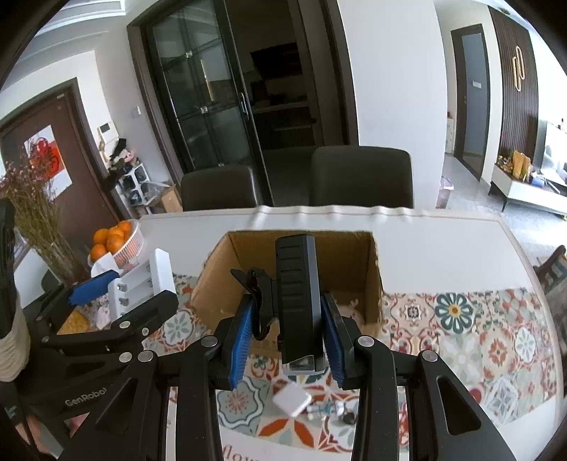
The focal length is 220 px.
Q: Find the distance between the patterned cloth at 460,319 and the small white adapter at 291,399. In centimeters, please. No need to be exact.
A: 33cm.
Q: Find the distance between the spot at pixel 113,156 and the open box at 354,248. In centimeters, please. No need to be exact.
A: 229cm.
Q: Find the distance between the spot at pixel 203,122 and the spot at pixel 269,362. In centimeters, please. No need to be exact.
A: 174cm.
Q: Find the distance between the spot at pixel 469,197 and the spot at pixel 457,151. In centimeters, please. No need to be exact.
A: 141cm.
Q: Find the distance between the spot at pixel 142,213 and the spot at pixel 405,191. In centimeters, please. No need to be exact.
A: 216cm.
